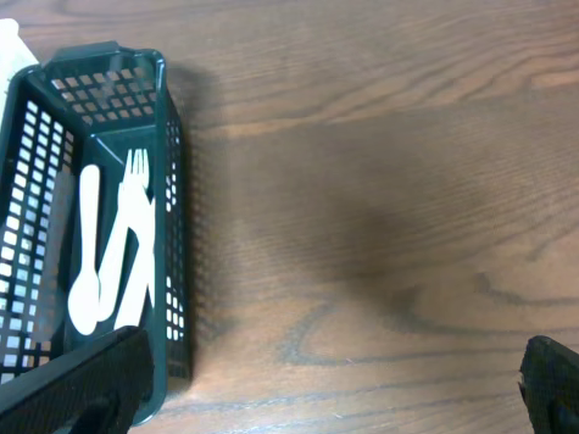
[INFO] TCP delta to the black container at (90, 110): Left by 234 millimetres; up by 9 millimetres; forward by 311 millimetres.
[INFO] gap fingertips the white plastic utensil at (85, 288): 315 millimetres.
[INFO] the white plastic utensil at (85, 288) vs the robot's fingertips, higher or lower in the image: Higher.
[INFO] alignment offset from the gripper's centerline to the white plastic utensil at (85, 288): Left by 209 millimetres; down by 120 millimetres.
